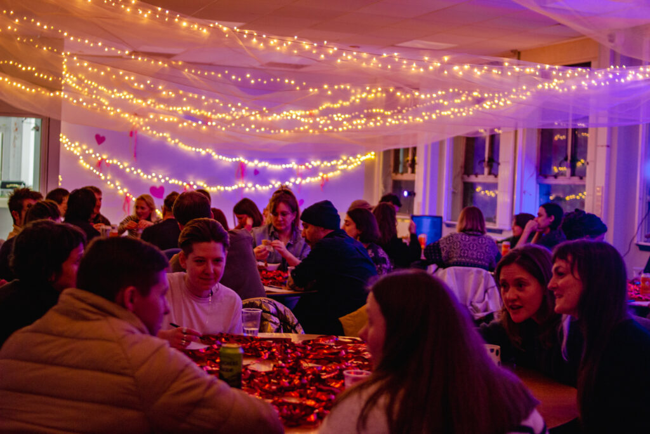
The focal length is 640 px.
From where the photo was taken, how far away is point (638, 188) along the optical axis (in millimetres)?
7090

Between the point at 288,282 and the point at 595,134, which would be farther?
the point at 595,134

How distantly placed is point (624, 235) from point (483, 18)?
2911 millimetres

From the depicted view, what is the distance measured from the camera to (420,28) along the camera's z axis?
24.3 ft

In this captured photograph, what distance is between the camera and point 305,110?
5.05m

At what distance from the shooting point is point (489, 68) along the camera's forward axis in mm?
4410

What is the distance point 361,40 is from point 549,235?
11.4 feet

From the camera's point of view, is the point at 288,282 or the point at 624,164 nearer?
the point at 288,282

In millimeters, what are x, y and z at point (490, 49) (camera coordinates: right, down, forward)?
(2230, -2260, 8641)

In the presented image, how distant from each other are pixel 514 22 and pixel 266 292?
440 centimetres

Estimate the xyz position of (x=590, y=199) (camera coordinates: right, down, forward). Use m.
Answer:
(3.08, -0.20, 7.42)

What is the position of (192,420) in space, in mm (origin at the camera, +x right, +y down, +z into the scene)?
(-305, 467, 1475)

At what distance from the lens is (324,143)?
5.97 meters

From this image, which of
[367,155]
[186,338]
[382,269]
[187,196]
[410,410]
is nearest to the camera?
[410,410]

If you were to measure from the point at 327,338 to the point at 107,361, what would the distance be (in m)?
1.61

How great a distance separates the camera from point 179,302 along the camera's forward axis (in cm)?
289

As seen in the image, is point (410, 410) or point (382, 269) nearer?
point (410, 410)

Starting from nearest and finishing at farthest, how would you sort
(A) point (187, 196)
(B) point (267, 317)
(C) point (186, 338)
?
(C) point (186, 338), (B) point (267, 317), (A) point (187, 196)

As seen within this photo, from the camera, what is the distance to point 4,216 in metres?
7.48

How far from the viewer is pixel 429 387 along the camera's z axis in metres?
1.31

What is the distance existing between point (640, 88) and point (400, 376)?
379 centimetres

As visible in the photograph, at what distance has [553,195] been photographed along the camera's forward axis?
27.9 ft

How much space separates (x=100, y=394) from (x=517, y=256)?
1.83m
